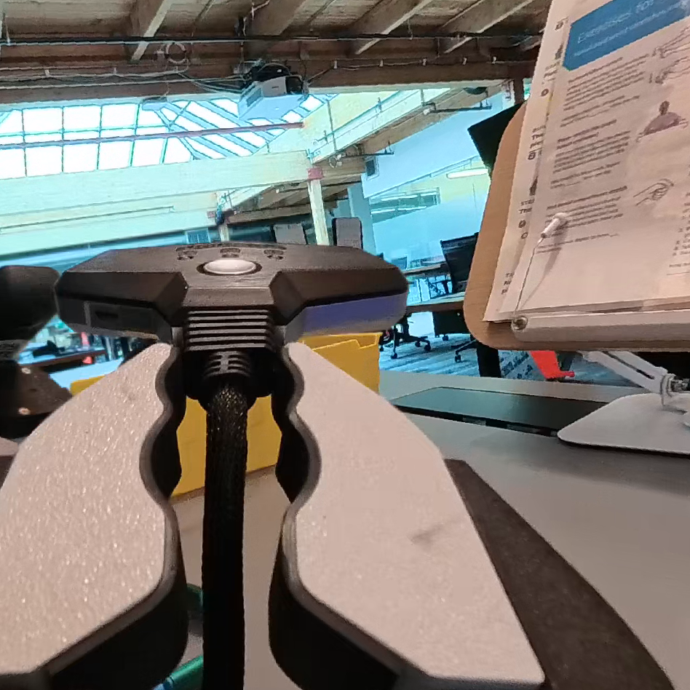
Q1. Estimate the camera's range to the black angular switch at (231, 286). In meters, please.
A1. roughly 0.146 meters

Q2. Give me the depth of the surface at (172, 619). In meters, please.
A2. roughly 0.069 meters

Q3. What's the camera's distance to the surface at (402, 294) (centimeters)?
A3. roughly 17.0 centimeters

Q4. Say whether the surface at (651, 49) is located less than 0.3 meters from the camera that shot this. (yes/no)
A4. no

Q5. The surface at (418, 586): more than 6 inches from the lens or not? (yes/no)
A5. no

